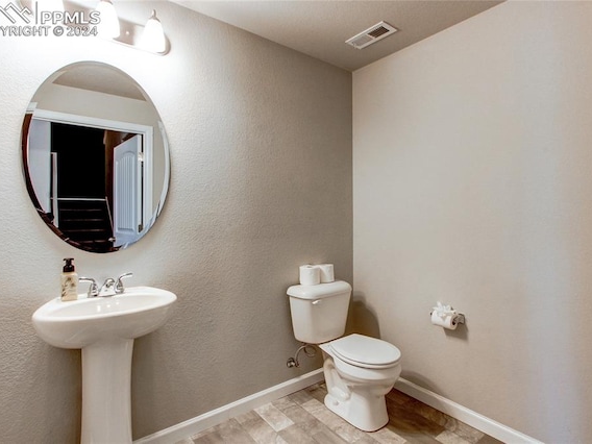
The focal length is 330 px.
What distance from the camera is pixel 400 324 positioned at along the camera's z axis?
2279 millimetres

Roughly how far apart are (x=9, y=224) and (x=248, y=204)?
1.13 m

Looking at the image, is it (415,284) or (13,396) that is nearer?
(13,396)

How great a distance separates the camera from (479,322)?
1866 mm

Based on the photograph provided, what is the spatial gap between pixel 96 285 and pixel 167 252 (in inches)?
14.0

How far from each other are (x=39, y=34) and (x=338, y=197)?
1.92 meters

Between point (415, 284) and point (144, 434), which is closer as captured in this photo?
point (144, 434)

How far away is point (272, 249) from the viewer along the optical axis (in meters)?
2.19

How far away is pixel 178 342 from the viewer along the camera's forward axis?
5.98 feet

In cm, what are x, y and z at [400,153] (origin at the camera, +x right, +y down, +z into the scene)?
(73, -48, 227)

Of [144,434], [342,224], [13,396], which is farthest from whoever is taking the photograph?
[342,224]

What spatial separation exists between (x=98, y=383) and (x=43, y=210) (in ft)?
2.60

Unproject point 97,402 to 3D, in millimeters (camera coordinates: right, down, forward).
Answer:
(-857, 781, 1433)

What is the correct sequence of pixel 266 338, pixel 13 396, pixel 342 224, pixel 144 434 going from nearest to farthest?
pixel 13 396
pixel 144 434
pixel 266 338
pixel 342 224

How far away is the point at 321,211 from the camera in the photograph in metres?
2.44

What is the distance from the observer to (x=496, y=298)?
5.91ft

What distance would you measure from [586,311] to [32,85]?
2.69 meters

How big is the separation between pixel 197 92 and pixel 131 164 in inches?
21.8

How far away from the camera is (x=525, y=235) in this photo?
168cm

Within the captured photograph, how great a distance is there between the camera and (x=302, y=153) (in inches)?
92.2

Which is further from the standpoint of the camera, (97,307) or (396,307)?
(396,307)

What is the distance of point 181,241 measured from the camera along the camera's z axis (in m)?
1.83

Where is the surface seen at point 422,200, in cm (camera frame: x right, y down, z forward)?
(84, -14, 214)
